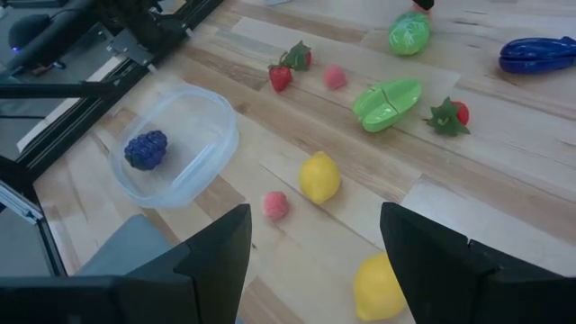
[request] For the quickest grab of the strawberry located at (451,115), should the gripper parked at the left or right edge of the picture be used?
[reply] right
[request] For an arm entering from the right edge of the camera's view, which of the purple berry located at (145,151) or the green cabbage-like ball located at (409,34) is first in line?
[reply] the green cabbage-like ball
[request] Which side of the frame, left or right, holds the purple berry located at (145,151)?
[reply] left
[request] A caption banner slides in from one edge of the photo. From which edge, top or bottom, must it come to cover the yellow lemon located at (319,178) before the green cabbage-like ball located at (409,34)?
[reply] bottom
[request] To put the green cabbage-like ball located at (409,34) dead centre, is aiming the camera a bit more to the left the correct fix?
[reply] no
[request] From the camera's view, which side of the strawberry located at (451,115) should you push, left or right, to slide it toward the yellow lemon located at (319,178)?
[reply] right
